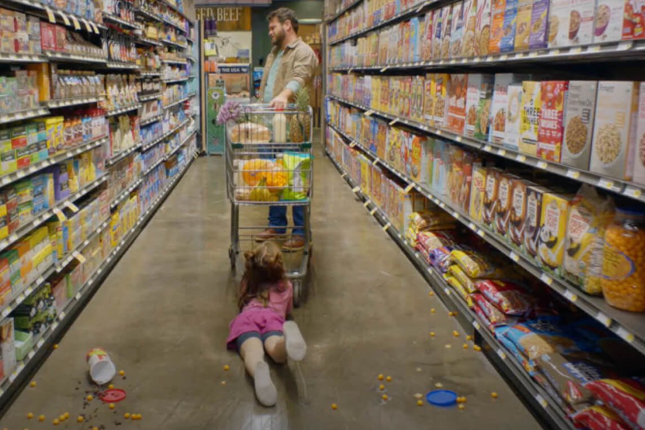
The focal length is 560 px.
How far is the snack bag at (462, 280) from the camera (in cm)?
360.9
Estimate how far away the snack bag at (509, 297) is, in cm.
318.0
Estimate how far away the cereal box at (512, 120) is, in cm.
293.4
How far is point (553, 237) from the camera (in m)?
2.559
